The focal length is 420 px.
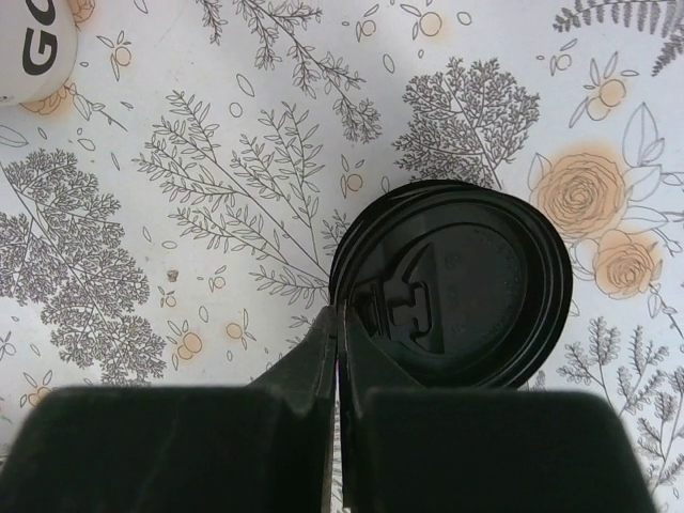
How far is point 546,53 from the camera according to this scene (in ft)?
0.566

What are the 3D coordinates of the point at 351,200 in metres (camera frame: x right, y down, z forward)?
(0.004, -0.028, 0.194)

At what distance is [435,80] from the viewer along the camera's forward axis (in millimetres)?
178

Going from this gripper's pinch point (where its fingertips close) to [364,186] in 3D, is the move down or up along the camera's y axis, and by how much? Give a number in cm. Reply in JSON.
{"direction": "up", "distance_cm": 5.3}

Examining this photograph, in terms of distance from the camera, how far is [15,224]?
0.210 m

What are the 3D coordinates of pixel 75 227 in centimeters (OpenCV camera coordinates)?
(-13.3, -1.7, 20.8)

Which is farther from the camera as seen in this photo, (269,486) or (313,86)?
(313,86)

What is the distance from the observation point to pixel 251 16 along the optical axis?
0.582 ft

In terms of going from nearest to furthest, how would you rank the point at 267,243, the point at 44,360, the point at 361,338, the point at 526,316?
the point at 361,338 < the point at 526,316 < the point at 267,243 < the point at 44,360

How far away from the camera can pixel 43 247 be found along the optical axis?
212 mm

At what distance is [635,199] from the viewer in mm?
184

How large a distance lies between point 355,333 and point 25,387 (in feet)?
0.738

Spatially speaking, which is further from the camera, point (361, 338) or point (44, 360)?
point (44, 360)

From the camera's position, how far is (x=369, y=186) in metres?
0.192

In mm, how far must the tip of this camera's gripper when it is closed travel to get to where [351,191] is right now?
67

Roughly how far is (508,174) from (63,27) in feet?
0.659

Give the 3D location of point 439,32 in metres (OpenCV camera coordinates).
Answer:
(0.041, -0.095, 0.173)

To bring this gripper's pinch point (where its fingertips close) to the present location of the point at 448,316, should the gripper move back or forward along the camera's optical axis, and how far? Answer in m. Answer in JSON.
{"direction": "forward", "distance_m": 0.024}

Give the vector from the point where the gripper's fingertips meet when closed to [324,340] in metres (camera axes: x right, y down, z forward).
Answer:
(-0.003, 0.001, -0.042)

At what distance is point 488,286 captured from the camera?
17.2 centimetres

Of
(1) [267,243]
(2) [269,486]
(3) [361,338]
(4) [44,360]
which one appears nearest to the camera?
(2) [269,486]

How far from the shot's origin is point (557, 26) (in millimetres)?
170

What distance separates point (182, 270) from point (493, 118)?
162mm

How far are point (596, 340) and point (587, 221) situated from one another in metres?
0.059

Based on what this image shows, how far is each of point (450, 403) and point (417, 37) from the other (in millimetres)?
178

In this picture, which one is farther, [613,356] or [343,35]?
[613,356]
